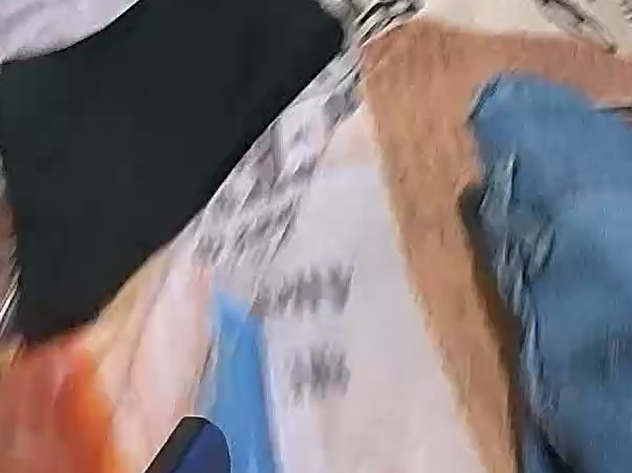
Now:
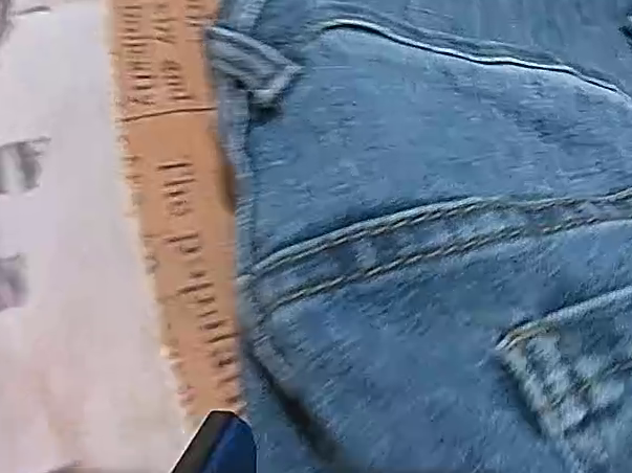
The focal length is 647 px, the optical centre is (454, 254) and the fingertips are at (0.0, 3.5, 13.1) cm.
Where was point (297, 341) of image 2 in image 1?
[573, 420]
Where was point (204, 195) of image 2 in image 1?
[477, 310]
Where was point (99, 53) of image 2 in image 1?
[381, 206]
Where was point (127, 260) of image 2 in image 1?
[427, 358]
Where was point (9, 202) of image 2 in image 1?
[327, 317]
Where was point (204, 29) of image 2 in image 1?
[460, 189]
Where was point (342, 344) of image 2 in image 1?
[602, 421]
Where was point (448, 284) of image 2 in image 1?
out of view
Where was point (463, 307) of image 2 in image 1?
out of view
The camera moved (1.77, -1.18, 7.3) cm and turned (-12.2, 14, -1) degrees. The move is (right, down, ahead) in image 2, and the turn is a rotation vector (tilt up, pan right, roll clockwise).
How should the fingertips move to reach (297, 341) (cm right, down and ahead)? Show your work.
Same point in image 1: (573, 420)
Lens distortion: too large to triangulate
Estimated depth ~ 11.2 cm
Right of the camera = (x - centre x) * depth / focal length = (297 - 454) * 11.2 / 647 = -2.7 cm
Down from the camera = (y - centre y) * depth / focal length = (341 - 254) * 11.2 / 647 = 1.5 cm
From the fingertips = (right, down, depth) - fingertips = (-2.7, 1.5, 11.2) - (0.0, 3.5, 13.1) = (-2.7, -2.0, -1.9) cm
Between the fingers? no
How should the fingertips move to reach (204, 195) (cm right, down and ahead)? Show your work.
Same point in image 1: (477, 310)
Lens distortion: too large to triangulate
Estimated depth ~ 16.7 cm
Right of the camera ~ -6.8 cm
Down from the camera ~ -1.6 cm
From the fingertips = (right, down, depth) - fingertips = (-6.8, -1.6, 16.7) - (0.0, 3.5, 13.1) = (-6.8, -5.1, 3.6) cm
Between the fingers? no
